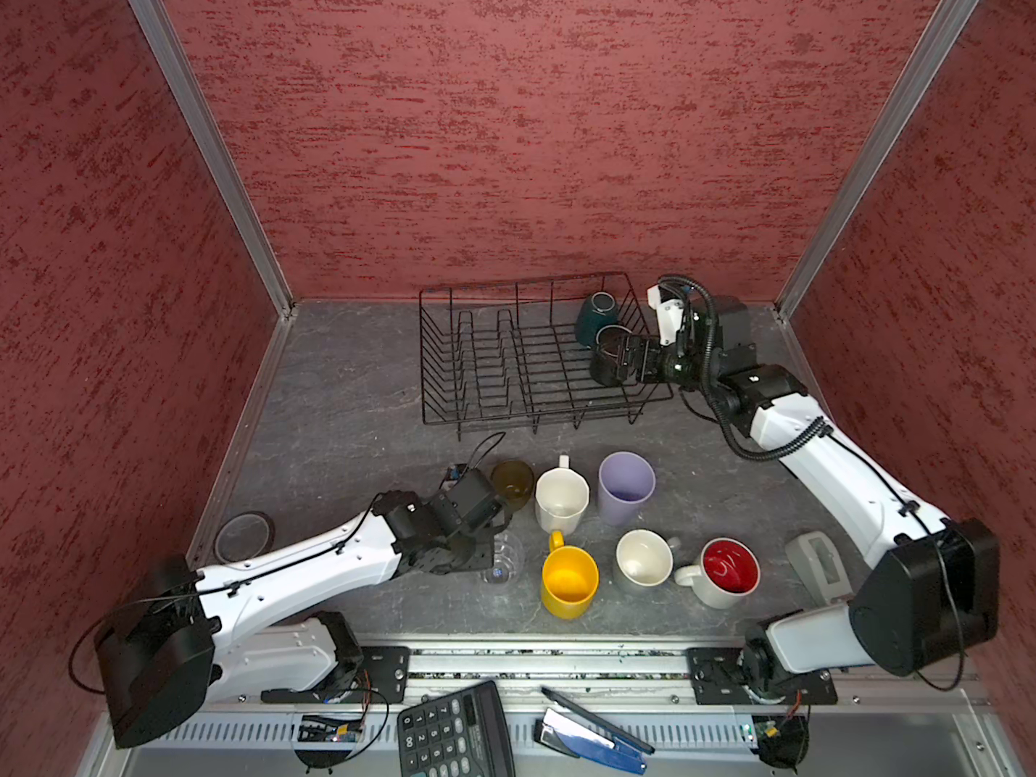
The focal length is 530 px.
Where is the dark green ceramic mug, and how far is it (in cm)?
(601, 310), 105.0 cm
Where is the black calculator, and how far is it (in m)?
(458, 739), 0.688 m
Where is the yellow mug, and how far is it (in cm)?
(570, 575), 83.3 cm
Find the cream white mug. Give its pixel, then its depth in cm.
(643, 559), 84.3 cm
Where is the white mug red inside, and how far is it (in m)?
(727, 571), 0.836 m
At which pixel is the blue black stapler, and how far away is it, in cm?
(562, 727), 69.8 cm
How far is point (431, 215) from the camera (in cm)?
108.3
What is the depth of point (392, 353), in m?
1.149
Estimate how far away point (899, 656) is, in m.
0.448
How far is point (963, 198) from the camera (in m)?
0.792
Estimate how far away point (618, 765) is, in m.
0.673
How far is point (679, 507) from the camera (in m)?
0.928
